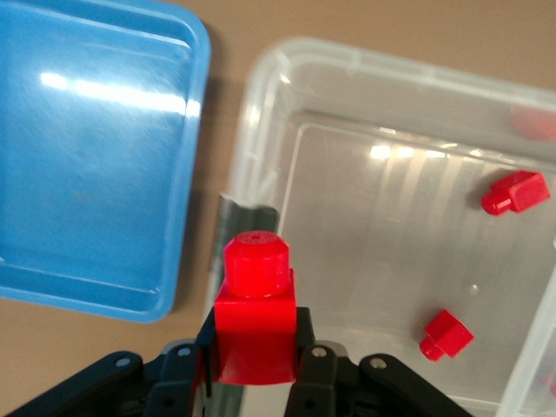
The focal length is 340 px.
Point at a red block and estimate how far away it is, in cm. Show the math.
Location: (254, 313)
Edge pixels: (251, 232), (259, 384)
Size in pixels = √((259 - 251)² + (384 - 232)²) = 152 px
True size ≈ 6.1 cm
Distance from the camera = focal length × true size / size in pixels = 340 × 6.1 / 152 = 13.6 cm
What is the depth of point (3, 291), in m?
0.37
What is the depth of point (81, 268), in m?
0.39
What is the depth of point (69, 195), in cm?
37.3
